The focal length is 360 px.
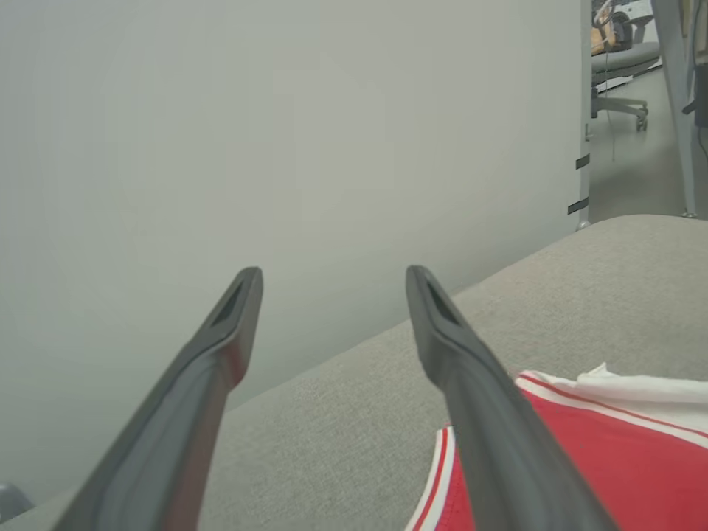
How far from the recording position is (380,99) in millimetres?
538

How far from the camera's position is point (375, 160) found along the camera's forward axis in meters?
0.568

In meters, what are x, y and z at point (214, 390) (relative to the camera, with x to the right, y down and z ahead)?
(-0.028, 0.025, 0.070)

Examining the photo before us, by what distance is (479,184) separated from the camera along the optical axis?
2.207ft

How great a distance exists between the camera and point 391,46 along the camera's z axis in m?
0.518

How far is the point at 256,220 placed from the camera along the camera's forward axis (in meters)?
0.520

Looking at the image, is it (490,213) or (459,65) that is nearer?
(459,65)

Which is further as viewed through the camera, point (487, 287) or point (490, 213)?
point (490, 213)

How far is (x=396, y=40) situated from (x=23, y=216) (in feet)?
1.821

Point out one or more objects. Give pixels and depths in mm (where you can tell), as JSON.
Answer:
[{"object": "garment", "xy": [644, 472], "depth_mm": 221}, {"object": "office chair", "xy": [622, 66]}]

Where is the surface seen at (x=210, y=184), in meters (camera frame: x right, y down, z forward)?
(-0.198, -0.113, 0.477)

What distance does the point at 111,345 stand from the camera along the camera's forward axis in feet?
1.609

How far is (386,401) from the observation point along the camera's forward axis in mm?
331

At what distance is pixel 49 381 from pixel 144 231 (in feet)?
0.863

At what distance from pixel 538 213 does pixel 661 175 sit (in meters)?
1.322

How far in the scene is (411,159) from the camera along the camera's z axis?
595 mm

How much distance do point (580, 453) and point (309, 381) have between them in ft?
0.802

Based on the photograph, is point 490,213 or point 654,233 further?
point 490,213
